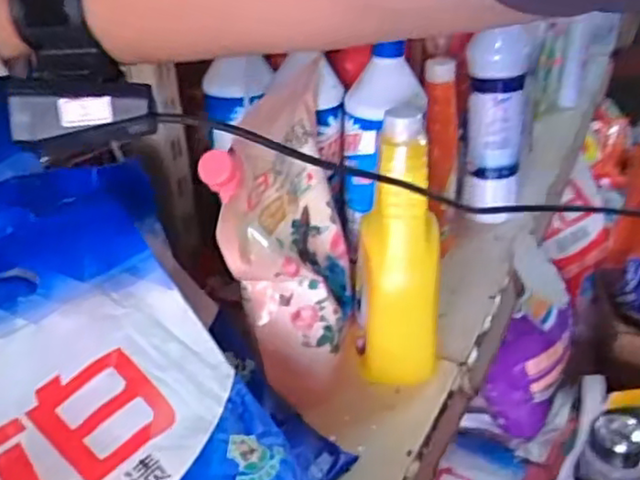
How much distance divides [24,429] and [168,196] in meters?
0.337

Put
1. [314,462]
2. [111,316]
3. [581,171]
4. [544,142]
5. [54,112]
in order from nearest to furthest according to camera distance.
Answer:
[54,112], [111,316], [314,462], [544,142], [581,171]

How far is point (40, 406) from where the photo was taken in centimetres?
36.5

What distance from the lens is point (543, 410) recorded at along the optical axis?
1020 mm

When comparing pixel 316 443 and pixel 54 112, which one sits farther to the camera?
pixel 316 443

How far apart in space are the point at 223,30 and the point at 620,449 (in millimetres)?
809

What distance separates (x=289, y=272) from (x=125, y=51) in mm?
228

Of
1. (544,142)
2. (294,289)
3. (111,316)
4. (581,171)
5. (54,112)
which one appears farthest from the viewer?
(581,171)

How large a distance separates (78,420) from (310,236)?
25.8cm

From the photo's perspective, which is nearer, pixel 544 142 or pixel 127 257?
pixel 127 257

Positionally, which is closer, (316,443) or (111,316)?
(111,316)

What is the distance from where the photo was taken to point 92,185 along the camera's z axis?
0.461 m

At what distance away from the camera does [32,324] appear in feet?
1.284

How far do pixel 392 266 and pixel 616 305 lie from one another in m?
0.782

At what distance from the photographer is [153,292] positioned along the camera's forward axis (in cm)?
43.7

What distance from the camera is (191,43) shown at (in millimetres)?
325

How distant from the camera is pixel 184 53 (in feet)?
1.093

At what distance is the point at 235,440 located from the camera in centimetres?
38.9

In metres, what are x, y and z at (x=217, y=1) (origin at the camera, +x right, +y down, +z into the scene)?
(-0.047, -0.110, 0.303)

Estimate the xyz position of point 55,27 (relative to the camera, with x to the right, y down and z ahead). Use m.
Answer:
(-0.126, -0.101, 0.313)

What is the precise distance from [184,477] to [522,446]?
0.769 metres

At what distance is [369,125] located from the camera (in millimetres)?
583

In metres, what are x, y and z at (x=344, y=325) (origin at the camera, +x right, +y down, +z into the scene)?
(0.021, 0.073, 0.561)
